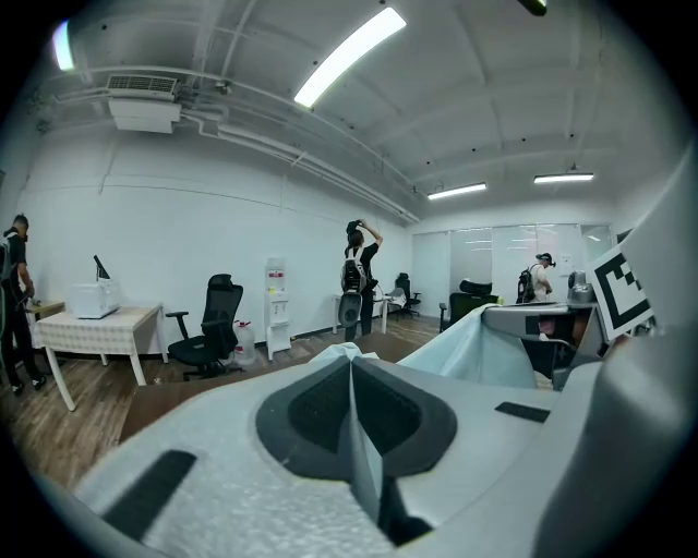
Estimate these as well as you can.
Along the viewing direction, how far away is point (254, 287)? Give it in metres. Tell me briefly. 2.09 metres, roughly.
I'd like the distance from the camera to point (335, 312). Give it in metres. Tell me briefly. I'd say 3.01 metres.
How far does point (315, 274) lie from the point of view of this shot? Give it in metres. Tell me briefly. The camera is 2.76 metres from point (315, 274).
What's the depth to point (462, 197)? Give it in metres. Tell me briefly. The camera is 3.59 metres from point (462, 197).
